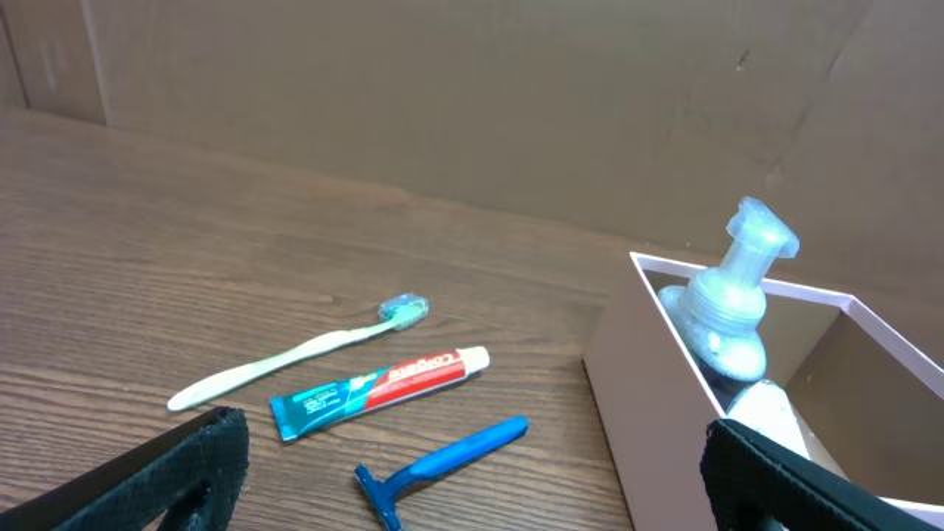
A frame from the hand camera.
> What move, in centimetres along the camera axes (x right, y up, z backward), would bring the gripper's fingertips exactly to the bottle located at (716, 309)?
(13.6, 1.0, -17.1)
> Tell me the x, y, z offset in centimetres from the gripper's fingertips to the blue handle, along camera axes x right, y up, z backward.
(1.3, -7.1, -19.8)
